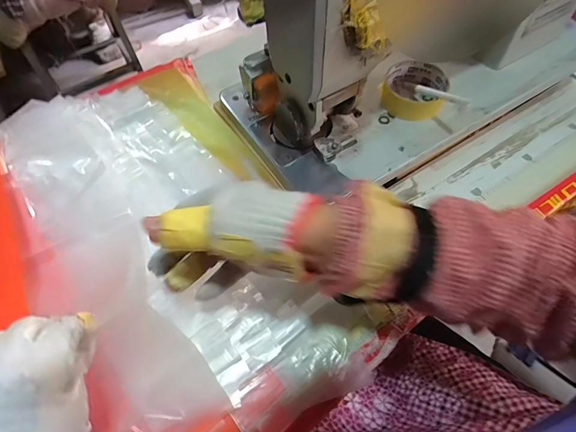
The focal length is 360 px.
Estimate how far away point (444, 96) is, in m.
0.433
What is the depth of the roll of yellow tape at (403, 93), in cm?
47.3
